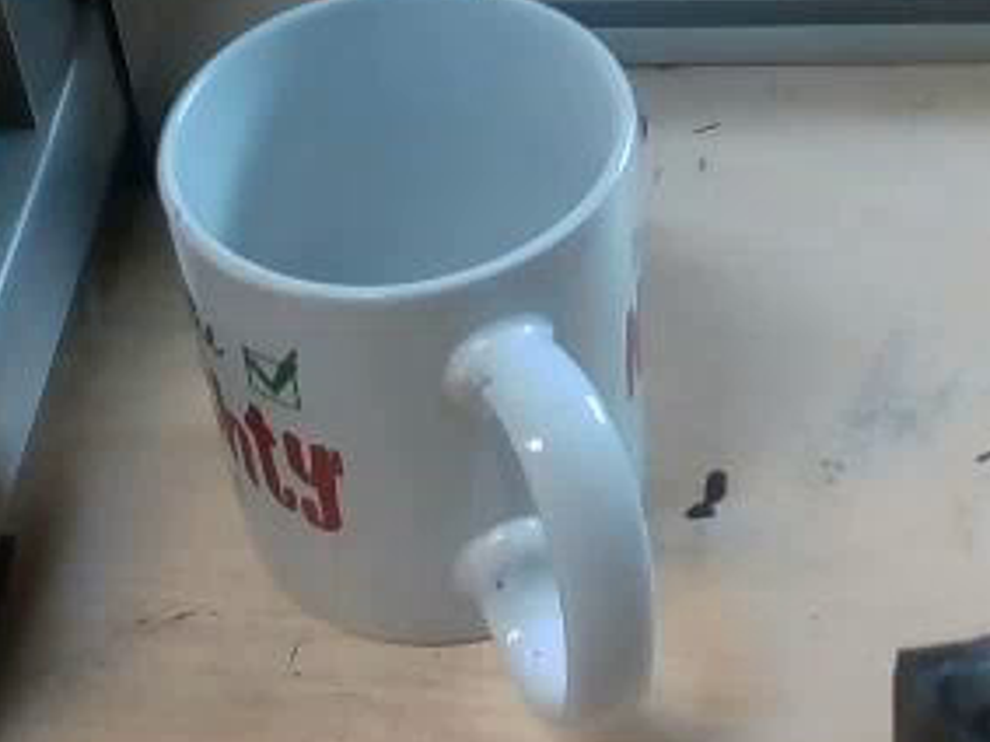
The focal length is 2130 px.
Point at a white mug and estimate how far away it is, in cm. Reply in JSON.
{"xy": [400, 173], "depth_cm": 41.1}
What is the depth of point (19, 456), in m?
0.421
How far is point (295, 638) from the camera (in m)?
0.409
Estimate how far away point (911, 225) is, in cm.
45.8
